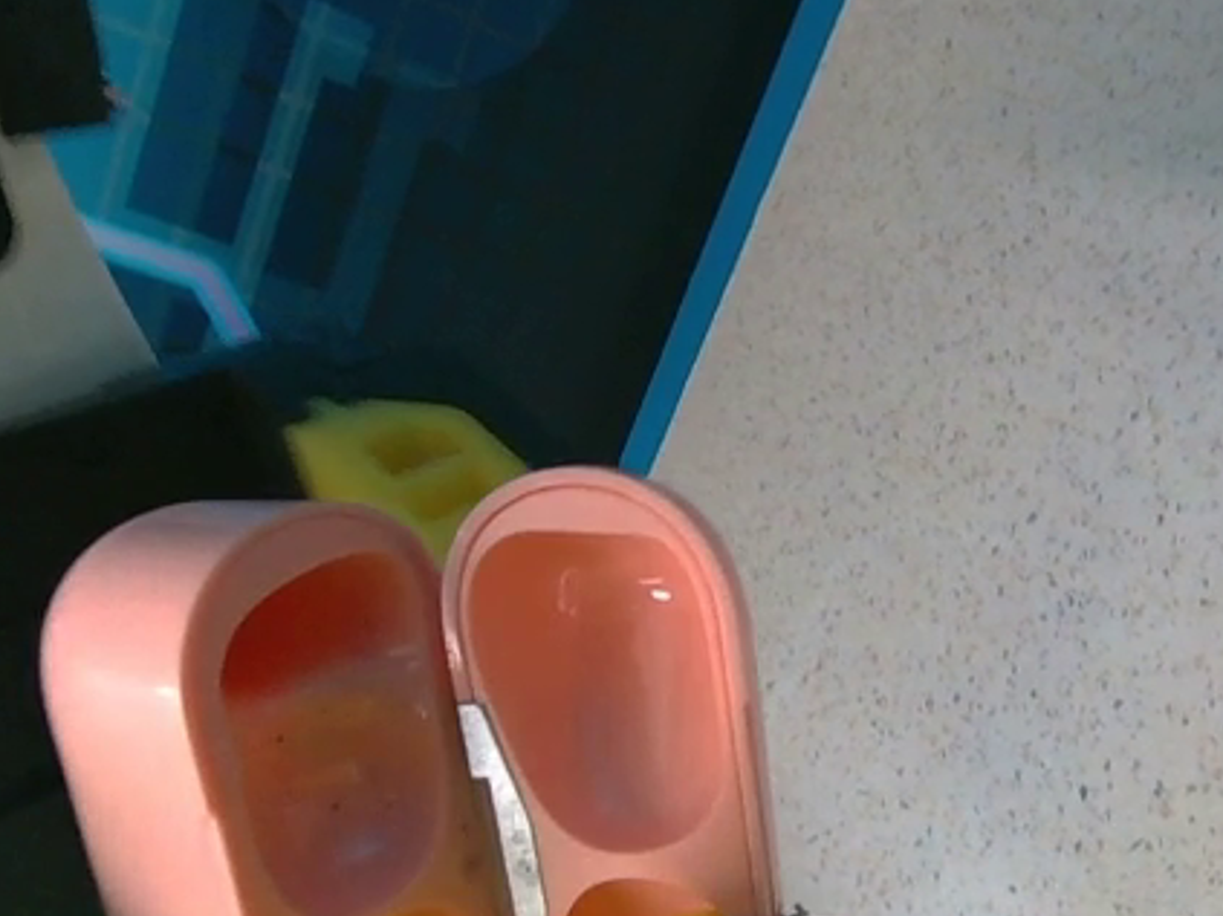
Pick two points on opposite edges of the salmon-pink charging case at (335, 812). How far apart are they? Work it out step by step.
True size ≈ 4.9 cm
Endpoints: (103, 885), (752, 683)
Apparent size = √((752 - 103)² + (885 - 683)²) = 680 px
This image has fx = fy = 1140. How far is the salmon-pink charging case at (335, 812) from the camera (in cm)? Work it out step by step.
Distance from the camera = focal length × true size / apparent size = 1140 × 4.9 / 680 = 8.2 cm
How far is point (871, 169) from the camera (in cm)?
53.8
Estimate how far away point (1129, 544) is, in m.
0.349
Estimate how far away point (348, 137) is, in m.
0.604
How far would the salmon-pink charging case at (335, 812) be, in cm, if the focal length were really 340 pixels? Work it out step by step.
Distance from the camera = focal length × true size / apparent size = 340 × 4.9 / 680 = 2.5 cm
